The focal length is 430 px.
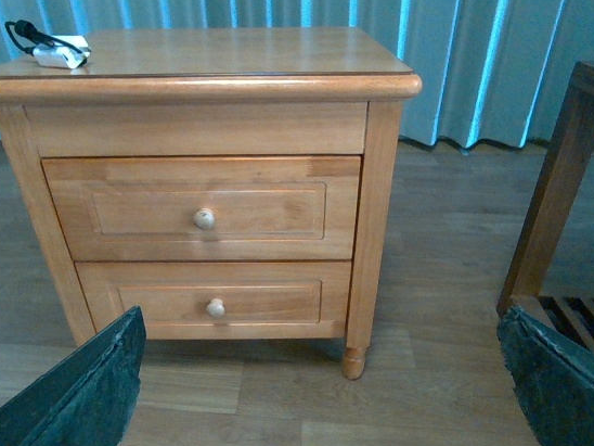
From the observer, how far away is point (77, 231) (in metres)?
0.53

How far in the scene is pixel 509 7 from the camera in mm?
1313

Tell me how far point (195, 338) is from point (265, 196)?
0.874 feet

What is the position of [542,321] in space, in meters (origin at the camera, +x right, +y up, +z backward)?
(0.418, -0.168, -0.748)

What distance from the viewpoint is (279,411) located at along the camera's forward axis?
0.66 meters

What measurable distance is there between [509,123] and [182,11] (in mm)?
1153

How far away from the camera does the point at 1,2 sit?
1341mm

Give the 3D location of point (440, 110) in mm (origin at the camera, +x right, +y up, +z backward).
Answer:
(497, 392, -1511)

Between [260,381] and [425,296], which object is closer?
[260,381]

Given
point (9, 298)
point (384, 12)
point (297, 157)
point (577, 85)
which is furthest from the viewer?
point (384, 12)

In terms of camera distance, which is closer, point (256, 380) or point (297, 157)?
point (297, 157)

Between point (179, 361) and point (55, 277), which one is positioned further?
point (179, 361)

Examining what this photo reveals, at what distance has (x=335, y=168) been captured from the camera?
1.650ft

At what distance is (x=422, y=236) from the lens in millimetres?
1073

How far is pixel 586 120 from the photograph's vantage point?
2.037 feet

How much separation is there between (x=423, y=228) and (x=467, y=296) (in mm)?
256

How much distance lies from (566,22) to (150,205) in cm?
140.4

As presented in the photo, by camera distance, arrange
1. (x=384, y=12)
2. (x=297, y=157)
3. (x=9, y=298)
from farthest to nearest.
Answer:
(x=384, y=12)
(x=9, y=298)
(x=297, y=157)

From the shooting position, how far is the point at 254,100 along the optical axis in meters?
0.46

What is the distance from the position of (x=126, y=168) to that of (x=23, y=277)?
0.61 m

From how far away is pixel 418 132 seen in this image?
1540mm

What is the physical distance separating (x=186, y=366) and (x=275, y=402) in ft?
0.55

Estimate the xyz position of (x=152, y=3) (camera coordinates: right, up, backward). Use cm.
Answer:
(-46.5, 70.3, -135.3)
